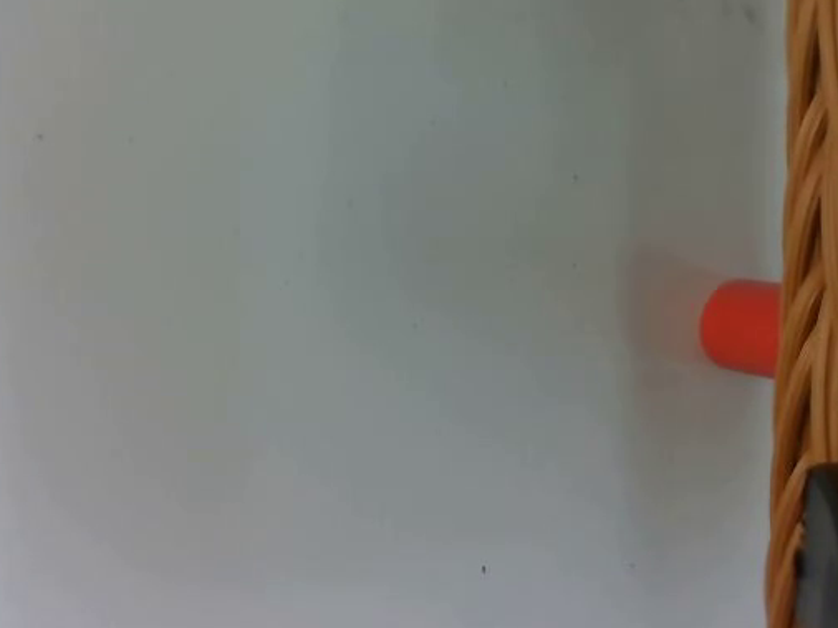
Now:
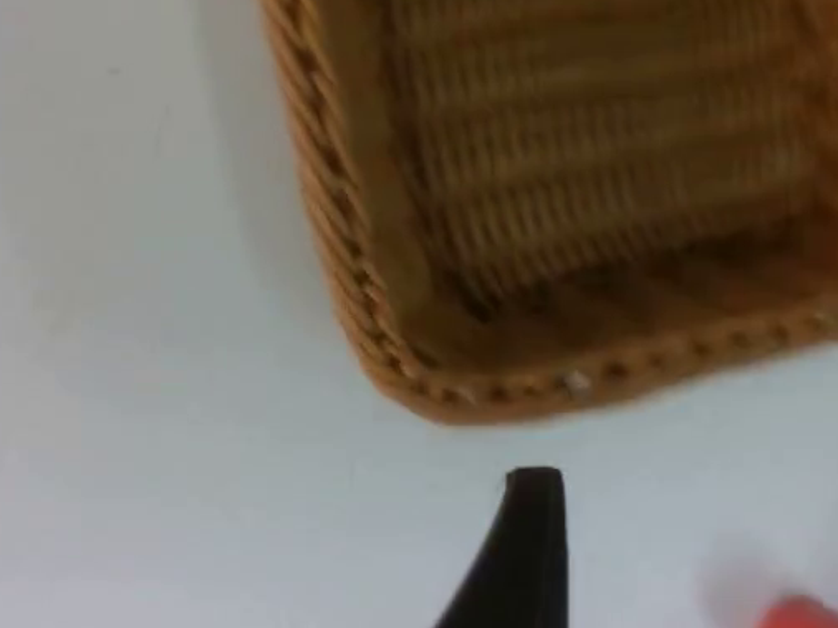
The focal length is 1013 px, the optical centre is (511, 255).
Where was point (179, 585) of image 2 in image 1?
[122, 81]
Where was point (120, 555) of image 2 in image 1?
[54, 20]
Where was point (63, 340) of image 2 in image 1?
out of view
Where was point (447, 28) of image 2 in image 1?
out of view
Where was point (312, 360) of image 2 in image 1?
out of view
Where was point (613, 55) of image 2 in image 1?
out of view
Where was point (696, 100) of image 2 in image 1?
out of view
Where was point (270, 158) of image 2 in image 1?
out of view
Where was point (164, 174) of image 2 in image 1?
out of view
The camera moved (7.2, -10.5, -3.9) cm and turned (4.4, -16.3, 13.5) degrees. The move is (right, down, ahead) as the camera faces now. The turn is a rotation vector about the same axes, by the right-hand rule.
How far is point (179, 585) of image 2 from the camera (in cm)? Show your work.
In image 1: (122, 81)
Lens distortion: small
Without the rotation = (122, 81) rotated by (-4.4, 16.3, -13.5) degrees = (409, 225)
Disparity in y = 225 - 585 = -360 px
Pixels from centre = 225 - 255 = -30 px
Depth = (focal length × move down - pixels from centre × move ahead) / disparity = (1013 × (-10.5) - (-30) × (-3.9)) / (-360) = (-10636.5 - 117) / (-360) = -10753.5 / (-360) = 29.9 cm
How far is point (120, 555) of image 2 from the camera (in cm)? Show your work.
In image 1: (54, 20)
Lens distortion: small
Without the rotation = (54, 20) rotated by (-4.4, 16.3, -13.5) degrees = (341, 187)
Disparity in y = 187 - 555 = -368 px
Pixels from centre = 187 - 255 = -68 px
Depth = (focal length × move down - pixels from centre × move ahead) / disparity = (1013 × (-10.5) - (-68) × (-3.9)) / (-368) = (-10636.5 - 265.2) / (-368) = -10901.7 / (-368) = 29.6 cm
